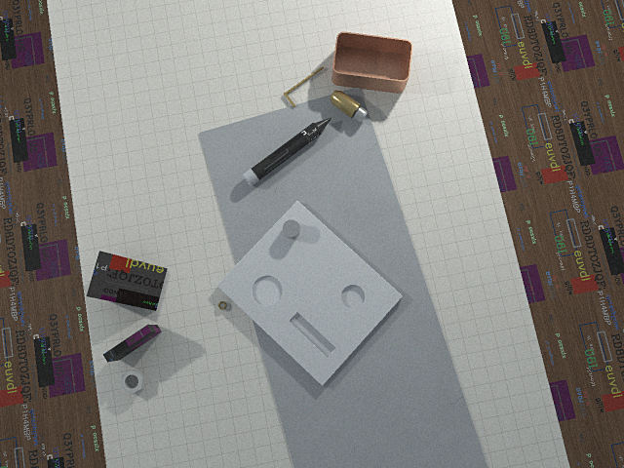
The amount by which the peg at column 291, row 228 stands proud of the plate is 0.017 meters.
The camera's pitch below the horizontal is 81°.
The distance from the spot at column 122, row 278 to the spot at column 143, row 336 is 0.077 meters.
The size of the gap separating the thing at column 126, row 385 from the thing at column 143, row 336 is 0.018 meters.
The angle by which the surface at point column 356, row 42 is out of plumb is 0°.
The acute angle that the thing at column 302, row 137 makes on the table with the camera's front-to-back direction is 53°.
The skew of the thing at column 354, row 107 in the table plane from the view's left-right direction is 38°.
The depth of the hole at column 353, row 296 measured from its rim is 0.004 meters.
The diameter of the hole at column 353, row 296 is 0.030 meters.
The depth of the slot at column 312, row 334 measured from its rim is 0.004 meters.
